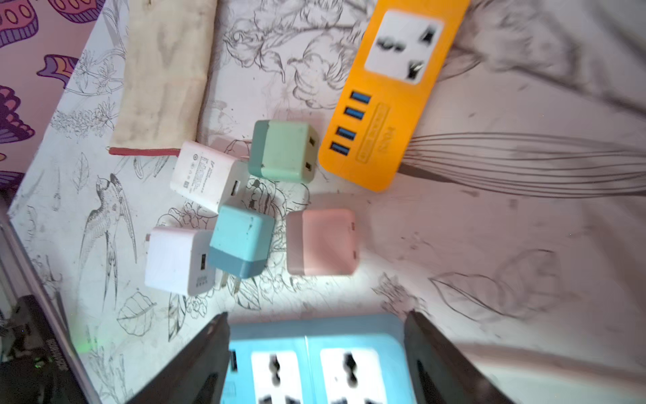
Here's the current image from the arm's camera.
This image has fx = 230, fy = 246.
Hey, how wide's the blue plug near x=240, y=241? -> 4.6 centimeters.
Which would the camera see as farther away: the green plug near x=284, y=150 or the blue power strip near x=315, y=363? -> The green plug.
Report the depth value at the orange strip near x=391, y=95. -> 13.3 centimeters.
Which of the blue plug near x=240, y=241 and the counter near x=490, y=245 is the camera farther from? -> The blue plug.
